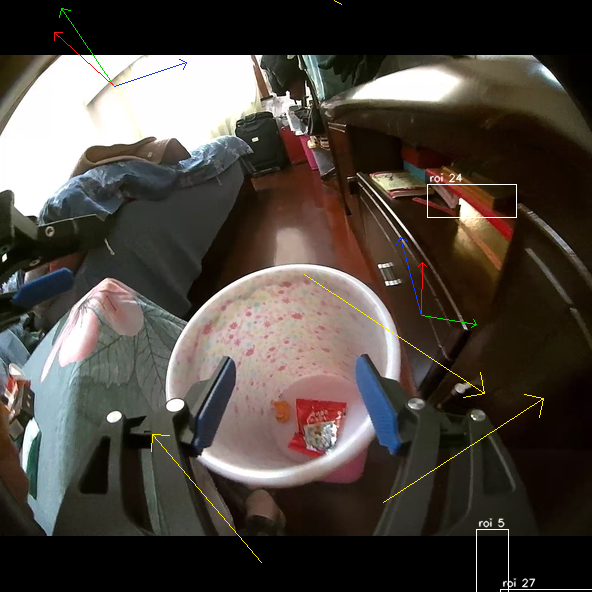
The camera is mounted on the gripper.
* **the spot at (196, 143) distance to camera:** 2158 mm
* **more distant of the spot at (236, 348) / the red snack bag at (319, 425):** the red snack bag at (319, 425)
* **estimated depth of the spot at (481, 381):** 170 mm
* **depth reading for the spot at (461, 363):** 219 mm
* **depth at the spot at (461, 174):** 224 mm
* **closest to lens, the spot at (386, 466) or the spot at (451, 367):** the spot at (451, 367)
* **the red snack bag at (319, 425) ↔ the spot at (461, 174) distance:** 455 mm
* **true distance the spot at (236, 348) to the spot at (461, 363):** 295 mm
